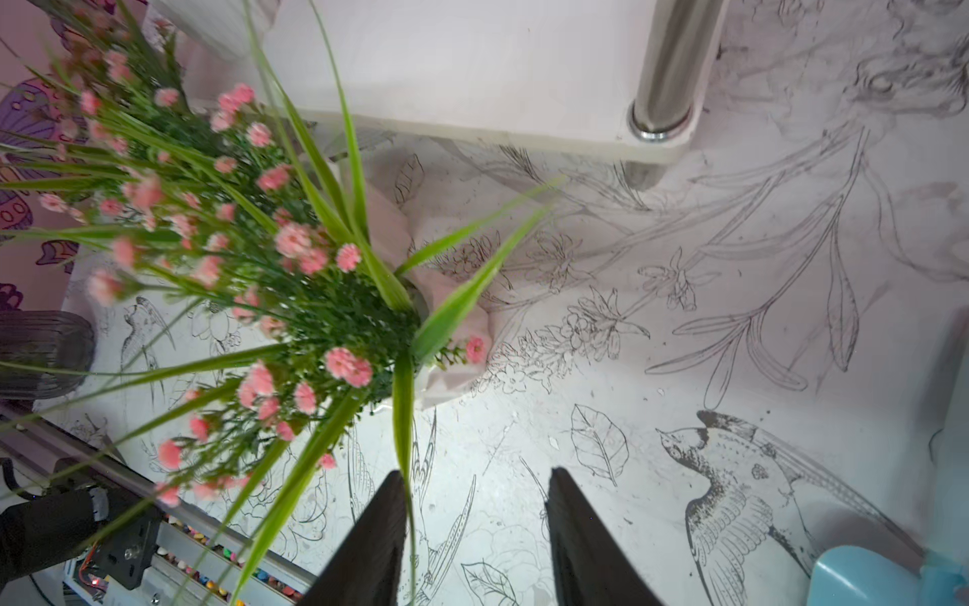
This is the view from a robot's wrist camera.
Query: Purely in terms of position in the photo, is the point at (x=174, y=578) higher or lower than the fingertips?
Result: lower
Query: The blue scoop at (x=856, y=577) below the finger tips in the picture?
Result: yes
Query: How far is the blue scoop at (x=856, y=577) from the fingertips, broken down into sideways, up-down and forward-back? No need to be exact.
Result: right by 18 cm / down by 9 cm / forward by 3 cm
